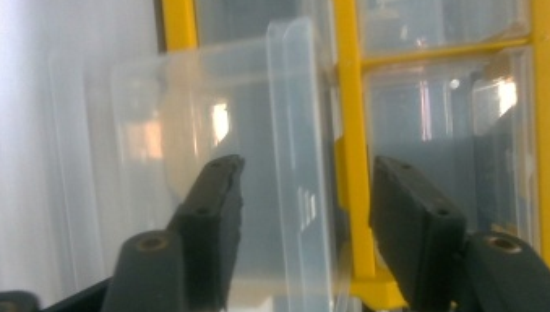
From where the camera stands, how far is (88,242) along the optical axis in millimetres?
152

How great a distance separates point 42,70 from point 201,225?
107 millimetres

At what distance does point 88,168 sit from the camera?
0.155 m

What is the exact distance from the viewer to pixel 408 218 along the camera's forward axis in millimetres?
80

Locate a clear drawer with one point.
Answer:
(297, 164)

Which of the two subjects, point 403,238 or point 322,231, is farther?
point 322,231

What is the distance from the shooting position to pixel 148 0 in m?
0.210

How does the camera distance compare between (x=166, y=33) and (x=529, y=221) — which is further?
(x=166, y=33)

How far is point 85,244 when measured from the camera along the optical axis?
15.0 centimetres

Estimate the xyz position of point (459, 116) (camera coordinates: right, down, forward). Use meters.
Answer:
(0.101, -0.022, 0.193)

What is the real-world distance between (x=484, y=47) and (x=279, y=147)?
0.449ft

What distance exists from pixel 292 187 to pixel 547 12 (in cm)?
16.1

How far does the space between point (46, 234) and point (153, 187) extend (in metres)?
0.074

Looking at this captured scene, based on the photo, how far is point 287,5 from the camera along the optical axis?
0.203 m

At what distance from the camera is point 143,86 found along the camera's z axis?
176mm

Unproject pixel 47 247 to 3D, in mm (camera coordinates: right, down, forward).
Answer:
(-86, 35, 132)

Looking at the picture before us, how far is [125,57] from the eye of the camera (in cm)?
18.6

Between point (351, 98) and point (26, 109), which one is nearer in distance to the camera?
point (26, 109)
